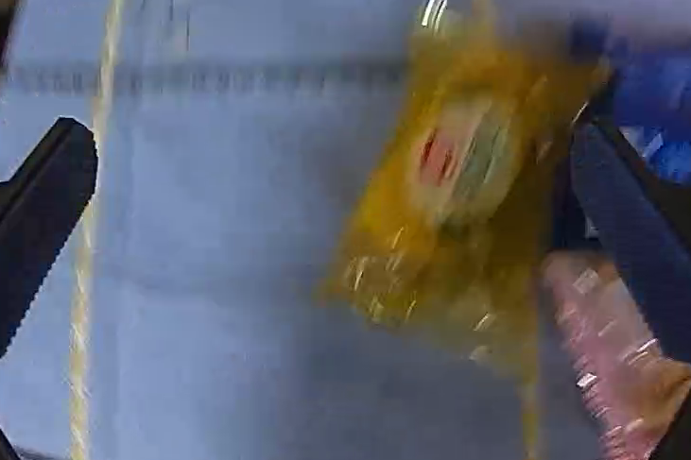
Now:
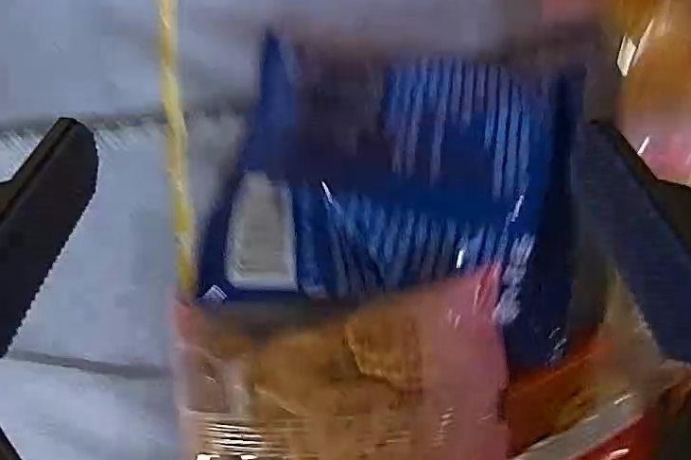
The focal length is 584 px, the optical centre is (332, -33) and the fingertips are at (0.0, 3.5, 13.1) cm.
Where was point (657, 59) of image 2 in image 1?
out of view
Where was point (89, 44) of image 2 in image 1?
[388, 3]
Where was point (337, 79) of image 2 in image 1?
[657, 55]
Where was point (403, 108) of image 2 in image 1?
out of view
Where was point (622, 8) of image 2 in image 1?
out of view
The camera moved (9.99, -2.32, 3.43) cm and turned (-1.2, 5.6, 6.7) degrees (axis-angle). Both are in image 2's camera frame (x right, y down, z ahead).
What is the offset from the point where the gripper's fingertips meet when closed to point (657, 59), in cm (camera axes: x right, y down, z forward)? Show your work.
In image 1: out of view, so can't triangulate
Depth ≈ 14.9 cm
Right of the camera ≈ 9.4 cm
Down from the camera ≈ 2.7 cm
Offset = (right, down, depth) − fingertips = (9.4, 2.7, 14.9) − (0.0, 3.5, 13.1) = (9.4, -0.8, 1.8) cm
If I closed now, would that point be between the fingertips? no
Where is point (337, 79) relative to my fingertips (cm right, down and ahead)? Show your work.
In image 1: (657, 55)
Lens distortion: too large to triangulate
Depth ≈ 17.4 cm
Right of the camera = (x − centre x) × depth ÷ focal length = (337 − 332) × 17.4 ÷ 584 = 0.1 cm
Down from the camera = (y − centre y) × depth ÷ focal length = (79 − (-33)) × 17.4 ÷ 584 = 3.3 cm
Offset = (right, down, depth) − fingertips = (0.1, 3.3, 17.4) − (0.0, 3.5, 13.1) = (0.1, -0.2, 4.3) cm
If I closed now, would that point be between the fingertips? no
